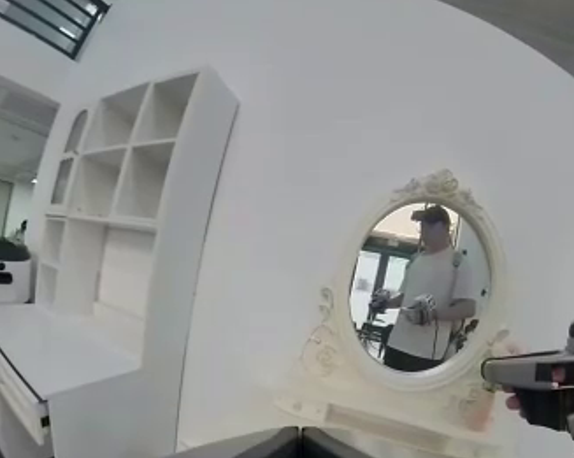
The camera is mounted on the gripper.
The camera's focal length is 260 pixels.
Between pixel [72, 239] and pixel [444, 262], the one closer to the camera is pixel [444, 262].
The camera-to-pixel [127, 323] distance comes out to 1163 millimetres.
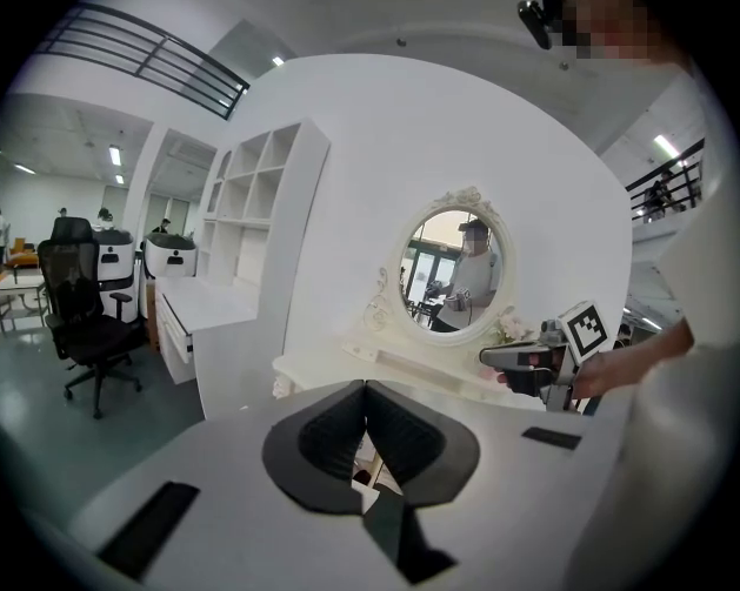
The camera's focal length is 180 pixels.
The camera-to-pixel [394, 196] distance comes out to 809 millimetres.
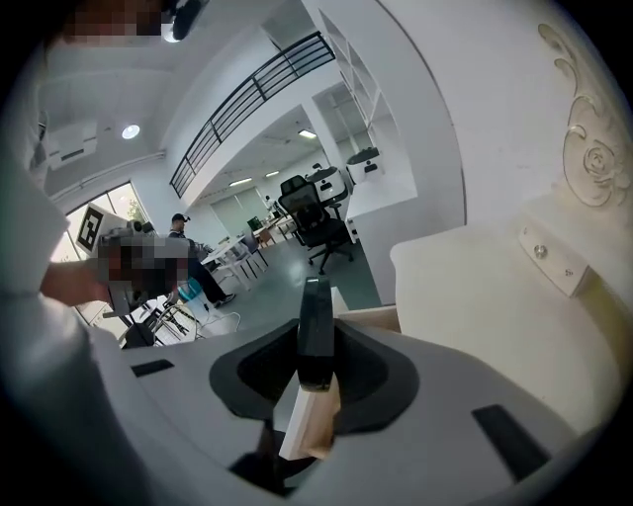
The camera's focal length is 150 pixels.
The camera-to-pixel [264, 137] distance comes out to 2994 millimetres.
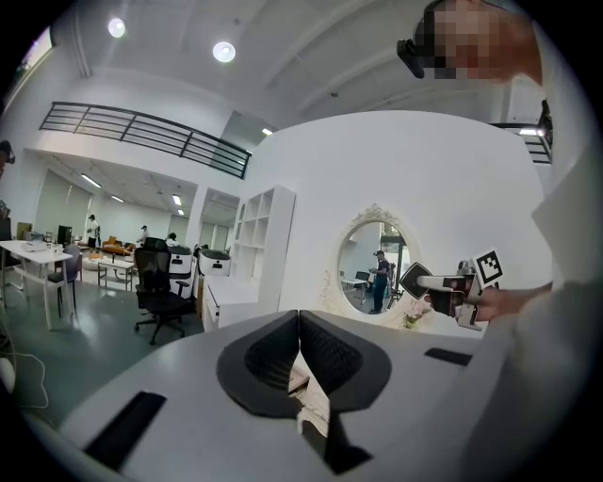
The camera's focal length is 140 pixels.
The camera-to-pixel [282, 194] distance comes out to 1400 millimetres.
